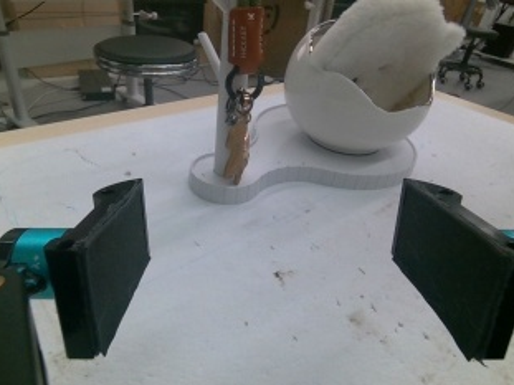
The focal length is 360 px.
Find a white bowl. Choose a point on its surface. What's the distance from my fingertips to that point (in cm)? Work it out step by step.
Where the fingertips would meet: at (270, 222), depth ≈ 11.4 cm
White bowl: at (336, 113), depth ≈ 30.2 cm
Forward = object depth - fingertip depth = 30.2 - 11.4 = 18.8 cm
Right of the fingertips ≈ 7.2 cm
Down from the fingertips ≈ -7.9 cm
Distance = √(forward² + right² + down²) = √(18.8² + 7.2² + (-7.9)²) = 21.6 cm
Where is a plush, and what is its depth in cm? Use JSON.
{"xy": [384, 45], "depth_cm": 27.3}
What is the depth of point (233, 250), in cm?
23.9
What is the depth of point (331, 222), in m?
0.277
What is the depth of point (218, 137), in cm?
27.5
